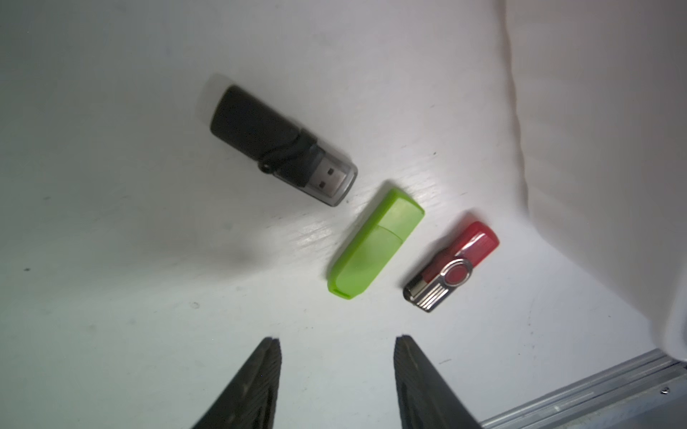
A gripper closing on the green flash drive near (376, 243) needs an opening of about 0.021 m.
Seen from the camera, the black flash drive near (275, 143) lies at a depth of 0.086 m.
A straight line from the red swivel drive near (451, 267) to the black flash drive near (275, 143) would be 0.101 m long.
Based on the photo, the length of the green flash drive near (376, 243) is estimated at 0.059 m.
